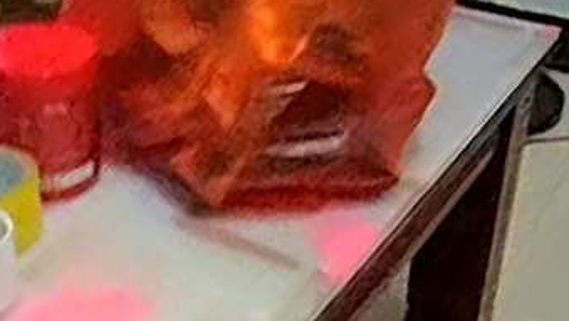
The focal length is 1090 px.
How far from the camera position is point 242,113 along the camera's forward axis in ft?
3.070

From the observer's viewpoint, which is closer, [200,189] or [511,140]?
[200,189]

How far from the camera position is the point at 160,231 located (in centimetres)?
93.3

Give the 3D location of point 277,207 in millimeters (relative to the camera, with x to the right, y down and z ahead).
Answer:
(-6, 41, 972)

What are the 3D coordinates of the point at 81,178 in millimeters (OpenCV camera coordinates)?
(-179, 16, 953)

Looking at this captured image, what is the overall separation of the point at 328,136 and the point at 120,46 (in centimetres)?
19.8

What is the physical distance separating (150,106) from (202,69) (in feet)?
0.212

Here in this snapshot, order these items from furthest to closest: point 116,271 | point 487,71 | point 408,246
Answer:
point 408,246 > point 487,71 > point 116,271

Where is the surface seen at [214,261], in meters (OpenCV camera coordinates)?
(-0.059, 0.084, 0.915)

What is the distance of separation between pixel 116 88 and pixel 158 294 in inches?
7.63

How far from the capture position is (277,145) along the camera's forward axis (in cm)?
94.0

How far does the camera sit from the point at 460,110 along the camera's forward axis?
4.493ft

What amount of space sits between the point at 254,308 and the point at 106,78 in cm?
25.2

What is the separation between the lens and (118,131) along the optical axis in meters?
0.986

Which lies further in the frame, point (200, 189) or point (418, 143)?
point (418, 143)

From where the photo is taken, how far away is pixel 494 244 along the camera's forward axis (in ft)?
5.100

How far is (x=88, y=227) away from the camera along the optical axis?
0.927 meters

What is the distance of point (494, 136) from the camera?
55.87 inches

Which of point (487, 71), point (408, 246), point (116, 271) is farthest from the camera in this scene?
point (408, 246)

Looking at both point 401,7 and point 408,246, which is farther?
point 408,246

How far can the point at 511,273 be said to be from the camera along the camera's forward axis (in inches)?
61.00

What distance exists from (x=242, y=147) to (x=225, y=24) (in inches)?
4.33

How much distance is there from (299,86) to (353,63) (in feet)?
0.260
